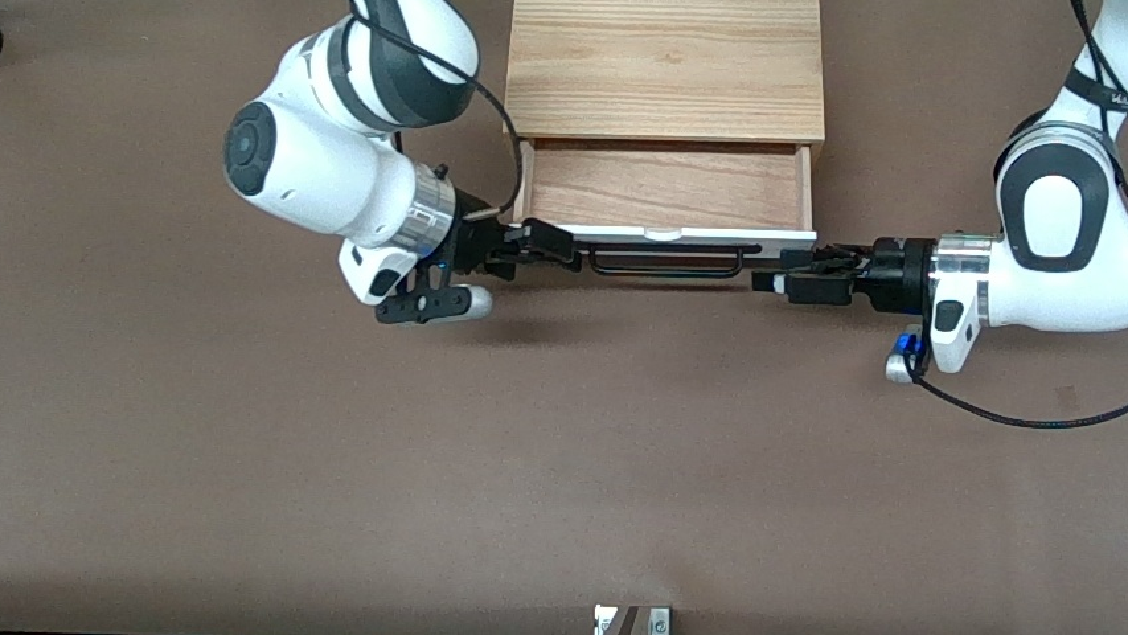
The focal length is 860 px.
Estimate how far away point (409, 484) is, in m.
1.01
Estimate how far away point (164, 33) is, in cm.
121.6
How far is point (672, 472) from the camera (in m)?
1.02
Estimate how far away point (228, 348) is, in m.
1.07
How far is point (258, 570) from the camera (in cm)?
98.3
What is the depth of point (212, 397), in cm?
105.0
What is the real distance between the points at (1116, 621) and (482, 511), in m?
0.73
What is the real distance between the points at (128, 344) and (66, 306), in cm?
10.2
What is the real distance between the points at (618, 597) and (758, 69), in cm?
61.1
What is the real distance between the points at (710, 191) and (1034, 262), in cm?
37.2
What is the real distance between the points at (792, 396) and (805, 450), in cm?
6.5
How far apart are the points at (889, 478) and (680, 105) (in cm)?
50.3
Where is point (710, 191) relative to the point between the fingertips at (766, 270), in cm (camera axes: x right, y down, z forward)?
-5.1, -8.8, 9.3
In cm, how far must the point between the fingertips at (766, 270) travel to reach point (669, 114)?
19.8
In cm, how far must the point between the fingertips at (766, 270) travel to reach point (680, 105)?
20.2
